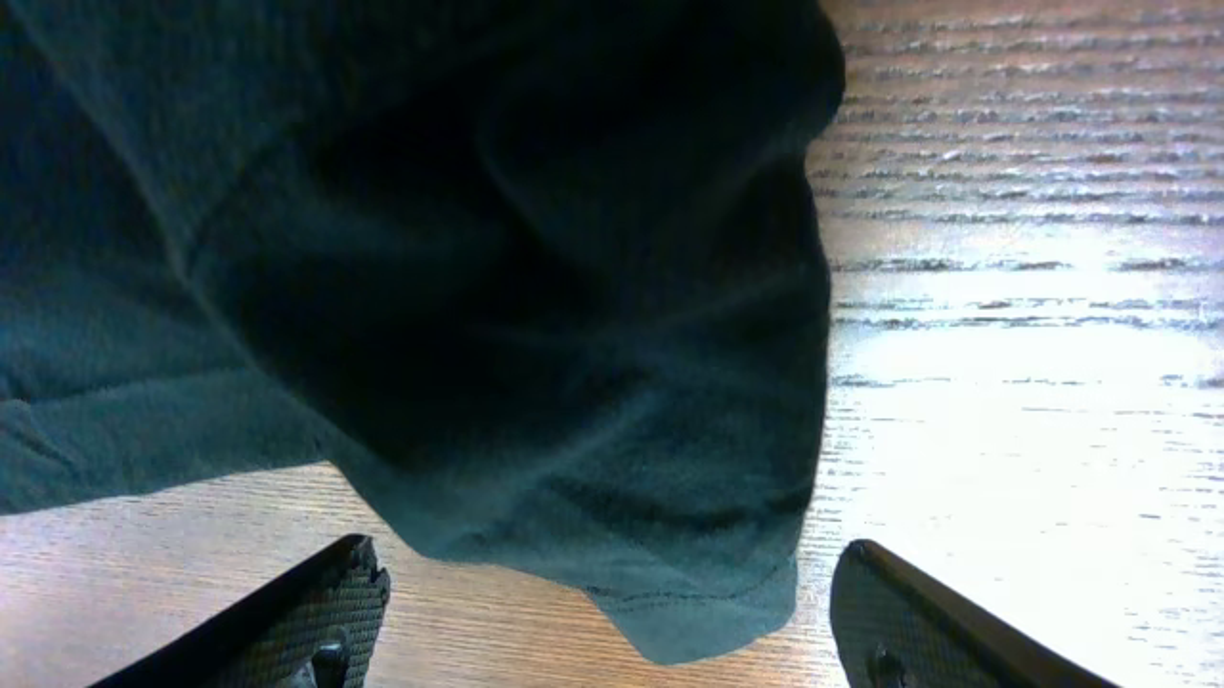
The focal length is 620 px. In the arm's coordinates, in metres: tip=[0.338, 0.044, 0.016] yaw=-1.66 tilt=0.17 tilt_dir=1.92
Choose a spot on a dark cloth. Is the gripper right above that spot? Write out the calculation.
Dark cloth: at (410, 247)
Going straight down, the gripper lands at: (608, 554)
Gap right in the image ≈ -0.024 m
Gap up in the image ≈ 0.050 m
Image right, in the arm's axes = (cos(yaw), sin(yaw)) = (cos(-1.66), sin(-1.66)) = (-0.089, -0.996)
Image up, in the arm's axes = (-sin(yaw), cos(yaw)) = (0.996, -0.089)
Move = gap right × image right + gap up × image up = -0.024 × (-0.089, -0.996) + 0.050 × (0.996, -0.089) = (0.052, 0.019) m
Target = tip + move = (0.338, 0.044) + (0.052, 0.019) = (0.390, 0.063) m
Distance to move = √(0.052² + 0.019²) = 0.055 m
Lined up (within 0.02 m)? 0.055 ≥ 0.02, so no
